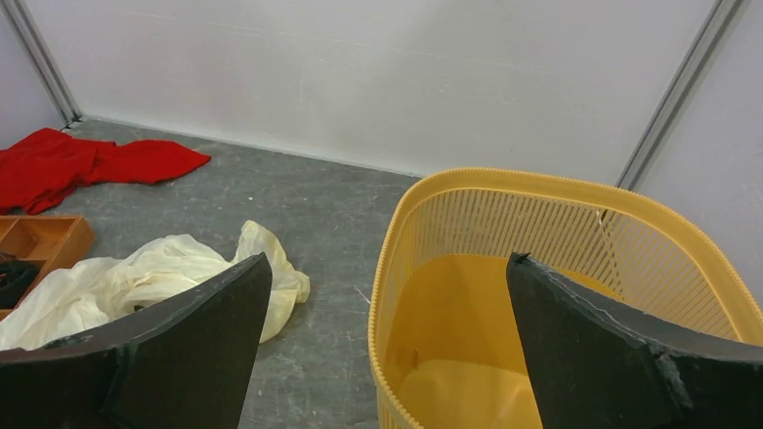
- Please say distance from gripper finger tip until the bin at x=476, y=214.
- 254 mm
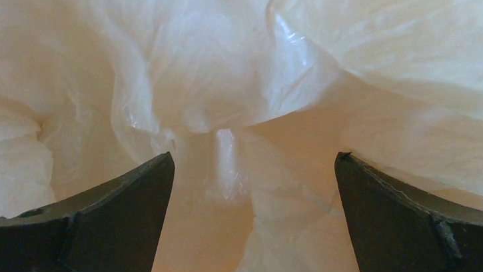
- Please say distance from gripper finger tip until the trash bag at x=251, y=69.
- 51 mm
